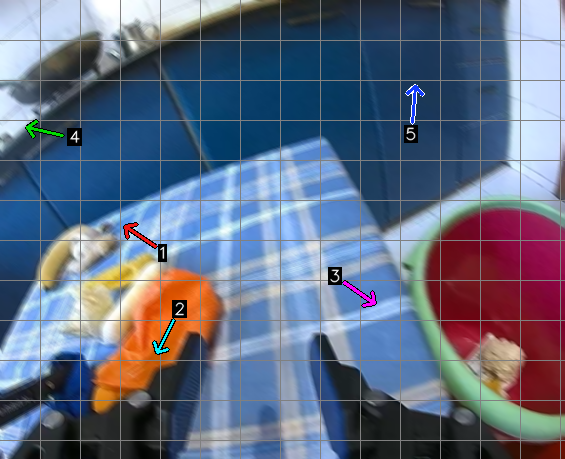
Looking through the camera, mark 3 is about 20.6 cm away.
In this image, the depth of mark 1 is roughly 42.5 cm.
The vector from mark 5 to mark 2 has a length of 91.1 cm.
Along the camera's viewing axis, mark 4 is 45.5 cm out.
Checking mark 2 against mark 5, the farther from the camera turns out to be mark 5.
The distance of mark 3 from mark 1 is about 38.4 cm.
